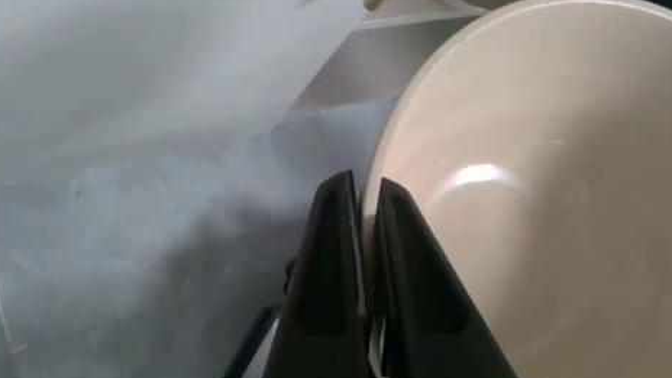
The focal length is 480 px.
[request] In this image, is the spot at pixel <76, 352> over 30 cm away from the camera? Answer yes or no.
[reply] yes
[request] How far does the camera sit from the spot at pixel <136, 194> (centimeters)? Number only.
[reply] 71.0
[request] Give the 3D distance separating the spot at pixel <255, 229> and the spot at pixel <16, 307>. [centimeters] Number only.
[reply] 35.4
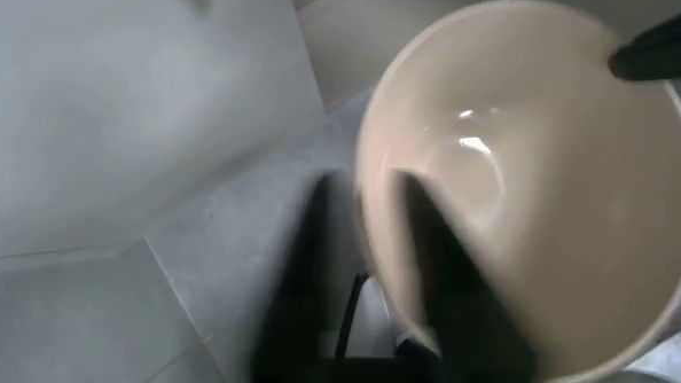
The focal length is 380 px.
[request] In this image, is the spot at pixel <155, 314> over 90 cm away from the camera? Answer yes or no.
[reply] no
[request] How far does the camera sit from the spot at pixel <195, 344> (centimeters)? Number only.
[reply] 68.4
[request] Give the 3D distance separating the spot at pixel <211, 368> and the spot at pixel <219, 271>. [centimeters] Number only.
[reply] 17.9
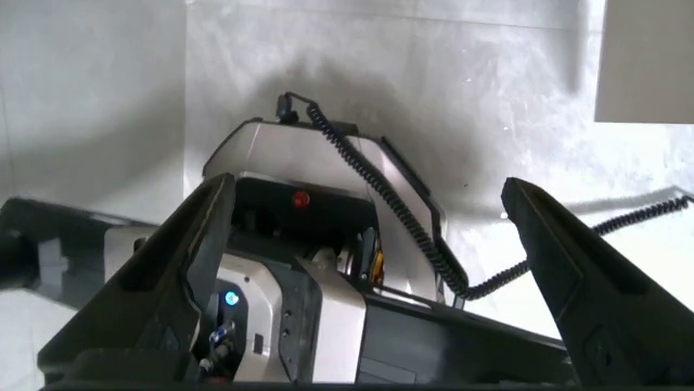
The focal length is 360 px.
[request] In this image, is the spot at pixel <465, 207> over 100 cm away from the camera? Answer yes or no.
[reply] no
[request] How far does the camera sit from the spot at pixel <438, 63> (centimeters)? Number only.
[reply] 75.6
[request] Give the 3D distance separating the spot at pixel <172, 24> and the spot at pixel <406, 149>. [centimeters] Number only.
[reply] 63.2
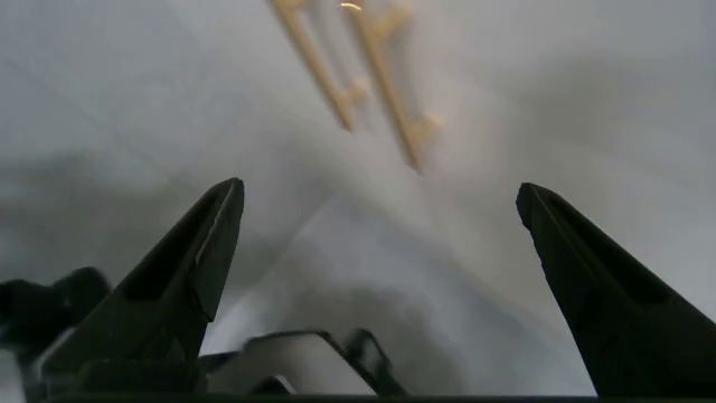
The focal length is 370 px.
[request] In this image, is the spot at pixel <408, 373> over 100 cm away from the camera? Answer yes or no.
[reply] no
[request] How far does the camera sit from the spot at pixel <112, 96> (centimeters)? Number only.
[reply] 56.0
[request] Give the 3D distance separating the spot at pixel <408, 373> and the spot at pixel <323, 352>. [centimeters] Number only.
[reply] 19.7
